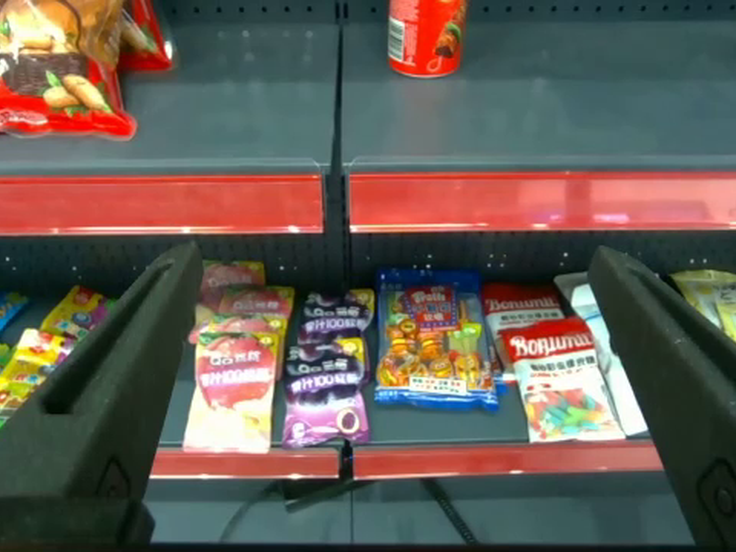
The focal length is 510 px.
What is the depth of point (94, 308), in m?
0.756
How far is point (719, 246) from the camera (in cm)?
79.6
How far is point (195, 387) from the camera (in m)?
0.676
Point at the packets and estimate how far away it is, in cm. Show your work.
Location: (431, 345)
Edges: (377, 337), (486, 340)
Apparent span = sqrt((486 - 377)^2 + (340 - 337)^2) = 109 px
True span: about 14.9 cm
Distance = focal length * true span / apparent span = 510 * 14.9 / 109 = 69.7 cm
